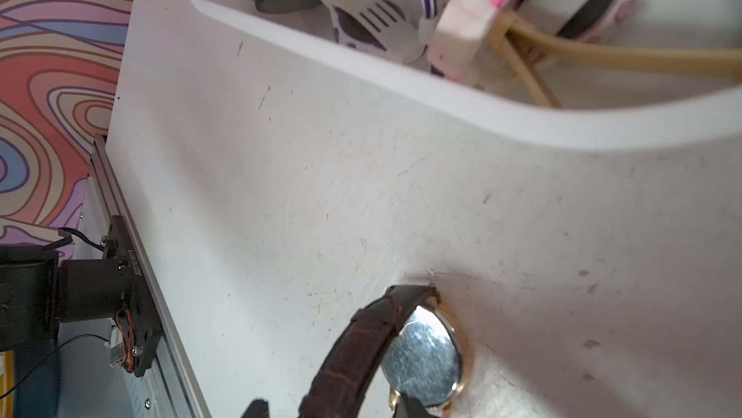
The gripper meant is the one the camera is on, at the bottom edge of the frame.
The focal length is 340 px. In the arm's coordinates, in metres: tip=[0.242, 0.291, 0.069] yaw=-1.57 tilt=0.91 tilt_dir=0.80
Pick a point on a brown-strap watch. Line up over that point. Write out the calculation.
Brown-strap watch: pixel (425, 361)
Going straight down, the gripper lands at: (341, 416)
Offset right in the picture ≈ 0.000 m
Offset up in the picture ≈ 0.006 m
Picture right, in the arm's axes = (cos(yaw), sin(yaw)) = (cos(-1.57), sin(-1.57)) = (0.001, -1.000)
Picture up, in the arm's axes = (-sin(yaw), cos(yaw)) = (1.000, 0.001)
Move = offset right × picture right + offset up × picture up = 0.000 × (0.001, -1.000) + 0.006 × (1.000, 0.001) = (0.006, 0.000) m
Target = tip + move = (0.242, 0.291) + (0.006, 0.000) = (0.248, 0.291) m
Length of the move = √(0.006² + 0.000²) = 0.006 m
Lined up before the move (within 0.02 m)? 0.006 < 0.02, so yes
